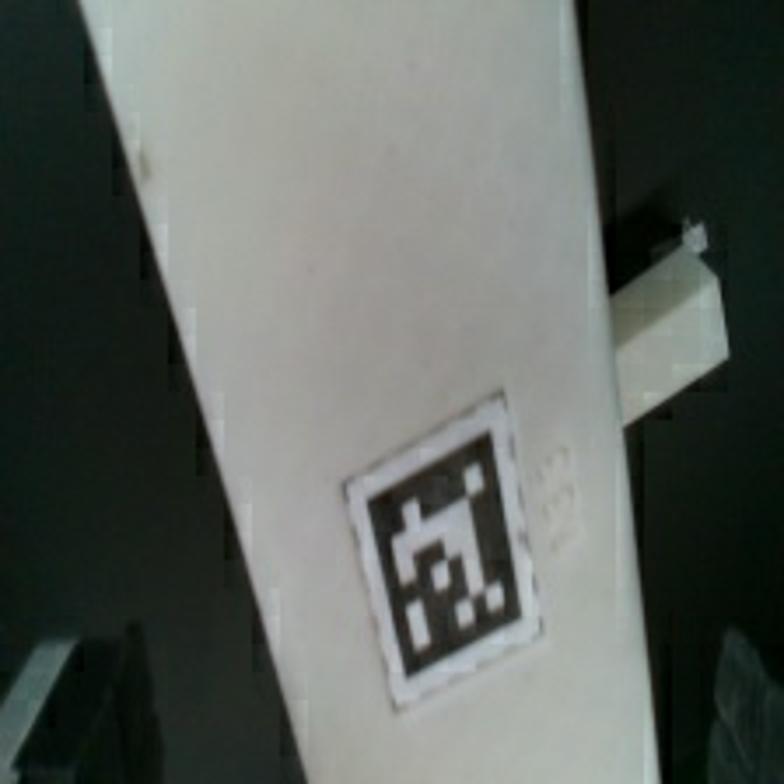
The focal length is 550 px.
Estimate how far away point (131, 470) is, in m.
0.279
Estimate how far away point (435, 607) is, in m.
0.088
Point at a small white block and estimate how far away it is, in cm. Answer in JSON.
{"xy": [666, 309], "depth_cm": 22.5}
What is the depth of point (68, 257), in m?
0.255
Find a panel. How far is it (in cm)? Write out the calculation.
Location: (334, 316)
Edges: (204, 410), (611, 365)
Size in pixels = sqrt((611 - 204)^2 + (410 - 365)^2) = 409 px
Actual size: about 6.0 cm
Depth = focal length * actual size / size in pixels = 550 * 6.0 / 409 = 8.1 cm
